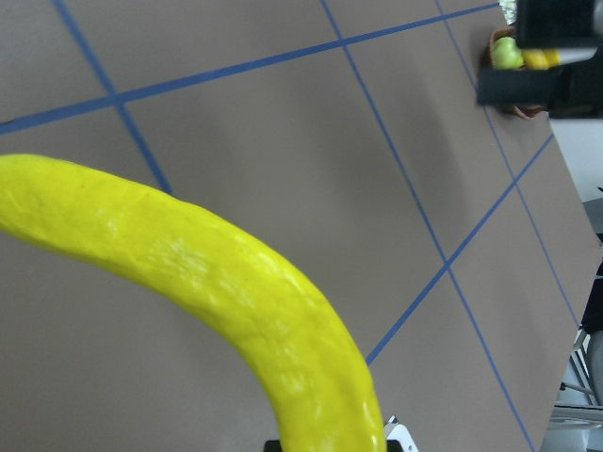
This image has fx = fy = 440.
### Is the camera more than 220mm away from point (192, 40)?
Yep

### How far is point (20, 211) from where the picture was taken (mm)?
148mm

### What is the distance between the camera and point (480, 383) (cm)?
72.6cm

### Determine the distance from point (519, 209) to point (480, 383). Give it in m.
0.439m

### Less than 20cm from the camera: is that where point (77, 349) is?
Nope

